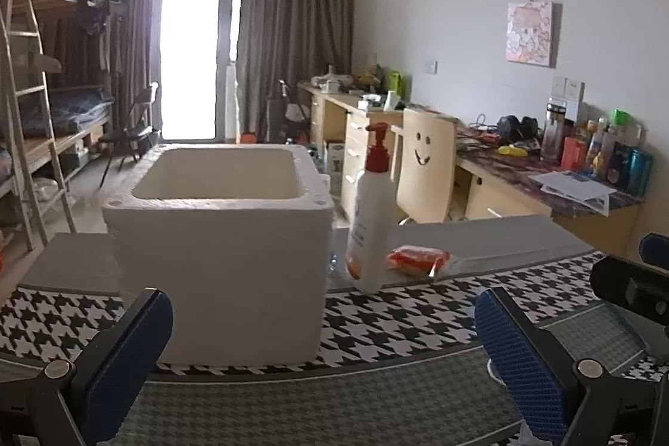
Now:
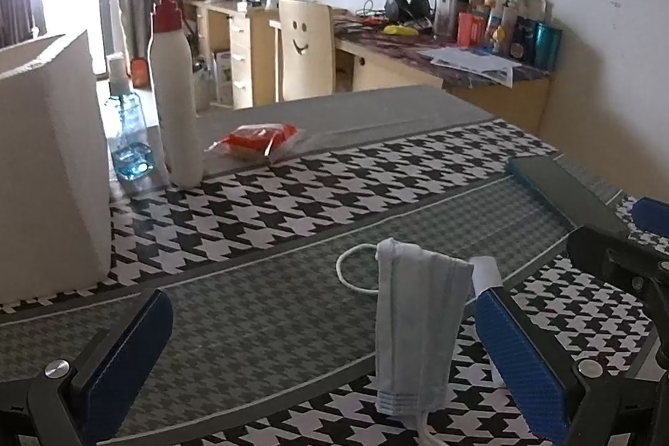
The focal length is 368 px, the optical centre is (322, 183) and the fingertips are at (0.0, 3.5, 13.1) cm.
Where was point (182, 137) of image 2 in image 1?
[376, 256]
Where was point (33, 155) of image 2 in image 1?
[297, 265]
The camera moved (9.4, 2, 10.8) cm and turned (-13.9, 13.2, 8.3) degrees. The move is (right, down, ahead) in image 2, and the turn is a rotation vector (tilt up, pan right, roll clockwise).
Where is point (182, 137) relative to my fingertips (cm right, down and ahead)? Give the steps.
Same point in image 1: (376, 256)
Lens distortion: too large to triangulate
Depth ≈ 31.0 cm
Right of the camera ≈ -12.5 cm
Down from the camera ≈ -4.2 cm
From the fingertips = (right, down, depth) - fingertips = (-12.5, -4.2, 31.0) - (0.0, 3.5, 13.1) = (-12.5, -7.7, 17.9) cm
Would the fingertips close on that exact spot? no
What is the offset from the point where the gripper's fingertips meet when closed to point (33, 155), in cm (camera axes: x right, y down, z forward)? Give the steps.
Same point in image 1: (297, 265)
Lens distortion: too large to triangulate
Depth ≈ 16.2 cm
Right of the camera ≈ -16.6 cm
Down from the camera ≈ -1.7 cm
From the fingertips = (right, down, depth) - fingertips = (-16.6, -1.7, 16.2) - (0.0, 3.5, 13.1) = (-16.6, -5.2, 3.1) cm
Would the fingertips close on that exact spot? no
